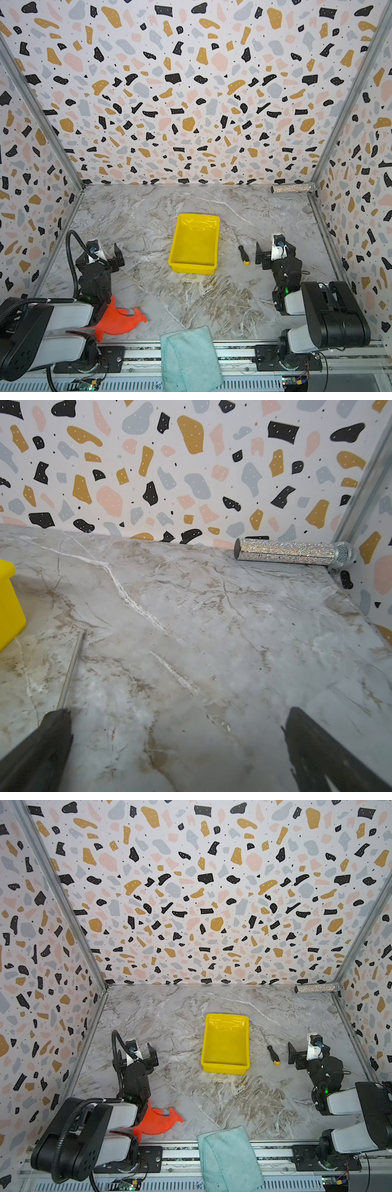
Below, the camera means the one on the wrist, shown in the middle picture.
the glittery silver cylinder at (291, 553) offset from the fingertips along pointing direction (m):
0.33
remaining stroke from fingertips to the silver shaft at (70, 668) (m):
0.10
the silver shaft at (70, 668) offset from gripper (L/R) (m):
left: 0.11
